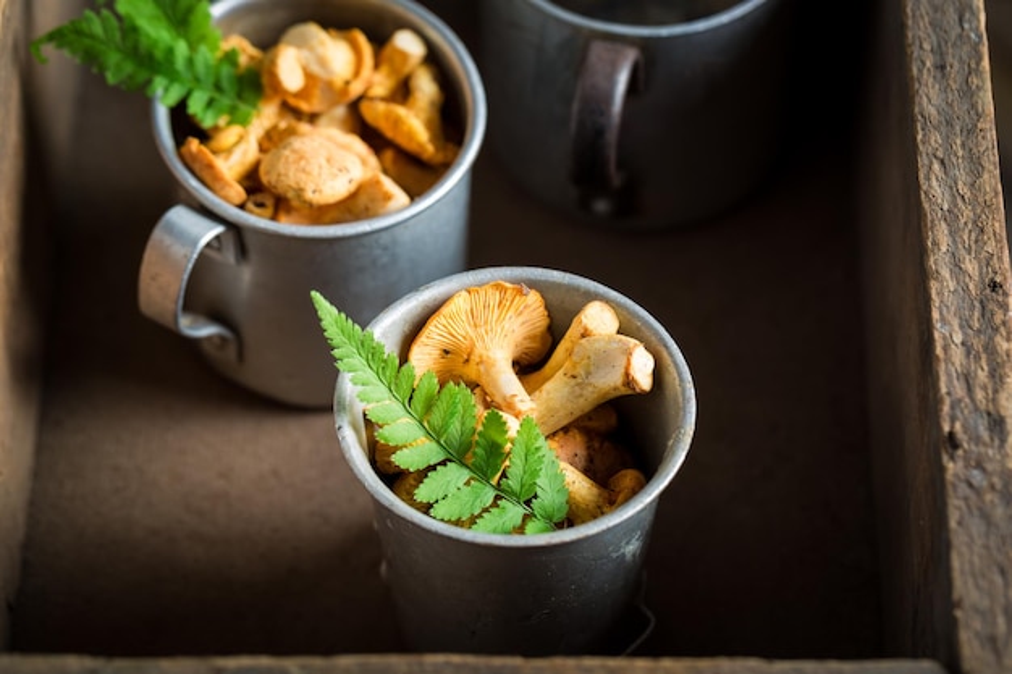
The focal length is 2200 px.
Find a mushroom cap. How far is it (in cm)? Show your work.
Pixel: (485, 340)
Edge pixels: (408, 358), (548, 325)
Span in the image = √((548 − 408)² + (358 − 325)²) = 144 px
Actual span ≈ 3.5 cm
Depth = focal length × actual span ÷ span in the image = 2200 × 3.5 ÷ 144 = 53.5 cm
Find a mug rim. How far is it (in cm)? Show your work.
Pixel: (508, 539)
Edge pixels: (337, 425), (695, 406)
Span in the image = √((695 − 337)² + (425 − 406)²) = 359 px
Actual span ≈ 8.3 cm
Depth = focal length × actual span ÷ span in the image = 2200 × 8.3 ÷ 359 = 50.9 cm
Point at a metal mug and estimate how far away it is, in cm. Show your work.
Pixel: (542, 564)
Edge pixels: (477, 652), (597, 283)
Span in the image = √((597 − 477)² + (652 − 283)²) = 388 px
Actual span ≈ 9.4 cm
Depth = focal length × actual span ÷ span in the image = 2200 × 9.4 ÷ 388 = 53.3 cm
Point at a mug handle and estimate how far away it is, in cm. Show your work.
Pixel: (602, 122)
Edge pixels: (592, 210), (610, 41)
Span in the image = √((610 − 592)² + (210 − 41)²) = 170 px
Actual span ≈ 4.7 cm
Depth = focal length × actual span ÷ span in the image = 2200 × 4.7 ÷ 170 = 60.8 cm
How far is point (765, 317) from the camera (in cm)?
65.8
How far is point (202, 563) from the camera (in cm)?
60.6
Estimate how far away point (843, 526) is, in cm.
61.3
